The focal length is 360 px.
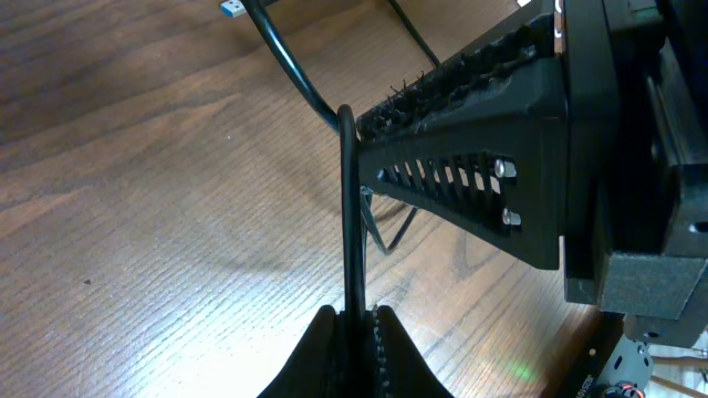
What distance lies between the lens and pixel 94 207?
0.20 m

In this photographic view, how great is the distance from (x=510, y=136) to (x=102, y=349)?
0.754 feet

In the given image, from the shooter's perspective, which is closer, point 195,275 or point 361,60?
point 195,275

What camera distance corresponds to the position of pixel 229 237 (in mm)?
228

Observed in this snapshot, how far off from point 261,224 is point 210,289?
0.05 m

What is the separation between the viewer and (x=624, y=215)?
0.233 feet

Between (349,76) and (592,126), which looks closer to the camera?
(592,126)

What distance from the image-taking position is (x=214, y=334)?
221mm

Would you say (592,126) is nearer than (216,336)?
Yes

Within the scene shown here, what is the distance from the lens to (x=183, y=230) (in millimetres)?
216

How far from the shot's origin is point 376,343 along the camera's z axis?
0.07m

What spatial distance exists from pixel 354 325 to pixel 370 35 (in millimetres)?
253

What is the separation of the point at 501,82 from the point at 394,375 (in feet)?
0.24

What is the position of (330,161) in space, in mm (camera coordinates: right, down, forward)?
(-19, -27, 261)

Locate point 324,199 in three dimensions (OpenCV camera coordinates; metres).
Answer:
(-0.023, 0.000, 0.258)

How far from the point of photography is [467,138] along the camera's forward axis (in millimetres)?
93

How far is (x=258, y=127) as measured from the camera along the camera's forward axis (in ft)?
0.79
